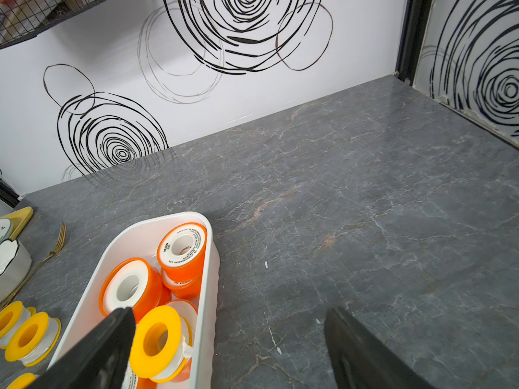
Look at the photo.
Q1. Splitting the photo down the middle, which half would be wrong to throw away if the part of the plastic tub at (136, 242) is needed, right or left?
A1. left

Q2. If this photo were flipped vertically, would the orange spool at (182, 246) appear on the right or left side of the gripper?
A2. left

